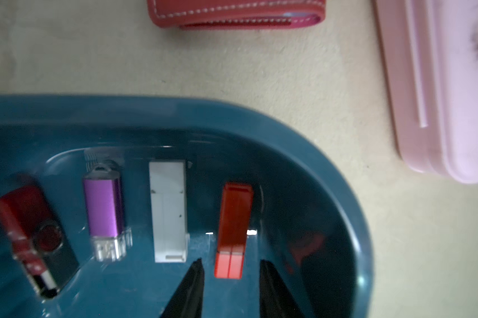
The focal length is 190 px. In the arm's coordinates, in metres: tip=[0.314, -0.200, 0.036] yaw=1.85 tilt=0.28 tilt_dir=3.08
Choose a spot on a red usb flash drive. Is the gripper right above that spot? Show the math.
Red usb flash drive: pixel (235, 216)
Where the gripper would land: (233, 256)
Gap right in the image ≈ 0.000 m
Gap up in the image ≈ 0.022 m
Image right, in the arm's axes = (cos(yaw), sin(yaw)) = (cos(1.85), sin(1.85)) = (-0.276, 0.961)
Image up, in the arm's axes = (-sin(yaw), cos(yaw)) = (-0.961, -0.276)
Move = gap right · image right + gap up · image up = 0.000 · (-0.276, 0.961) + 0.022 · (-0.961, -0.276) = (-0.021, -0.006) m
Goal = tip + move = (0.314, -0.200) + (-0.021, -0.006) = (0.293, -0.206) m
Length of the move = √((-0.021)² + (-0.006)²) = 0.022 m
Lined up (within 0.02 m)? 0.022 ≥ 0.02, so no
